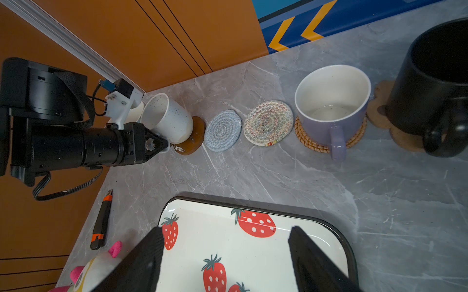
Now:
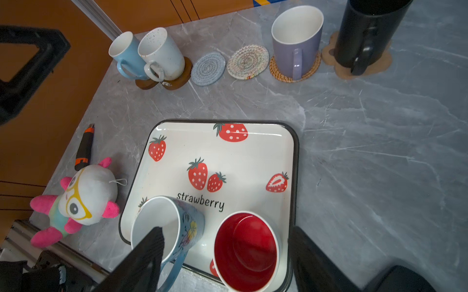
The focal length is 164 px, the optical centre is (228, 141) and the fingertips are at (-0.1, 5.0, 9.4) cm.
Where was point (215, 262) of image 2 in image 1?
out of view
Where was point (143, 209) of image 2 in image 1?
out of view
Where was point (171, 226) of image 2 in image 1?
out of view
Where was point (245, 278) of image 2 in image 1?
out of view
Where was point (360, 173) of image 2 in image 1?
out of view
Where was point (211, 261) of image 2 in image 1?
out of view
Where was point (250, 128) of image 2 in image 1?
[278, 220]
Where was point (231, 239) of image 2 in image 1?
out of view
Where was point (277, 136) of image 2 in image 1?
[319, 240]
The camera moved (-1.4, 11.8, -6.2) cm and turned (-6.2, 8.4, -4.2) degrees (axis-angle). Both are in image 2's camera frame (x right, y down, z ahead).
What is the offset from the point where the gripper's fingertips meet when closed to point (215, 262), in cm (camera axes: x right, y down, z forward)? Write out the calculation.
Same point in image 1: out of view, so can't triangulate
Depth by eye ≈ 20.6 cm
Right of the camera ≈ -1.6 cm
Down from the camera ≈ 14.3 cm
From the fingertips = (right, down, depth) − fingertips = (-1.6, 14.3, 20.6) − (-0.1, 5.0, 9.4) = (-1.5, 9.3, 11.2) cm
Is that point where the fingertips would close? no
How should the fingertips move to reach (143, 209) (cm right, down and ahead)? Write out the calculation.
Same point in image 1: out of view, so can't triangulate
Depth by eye ≈ 24.6 cm
Right of the camera ≈ -12.8 cm
Down from the camera ≈ 9.6 cm
From the fingertips = (right, down, depth) − fingertips = (-12.8, 9.6, 24.6) − (-0.1, 5.0, 9.4) = (-12.7, 4.6, 15.2) cm
Is that point where the fingertips would close? no
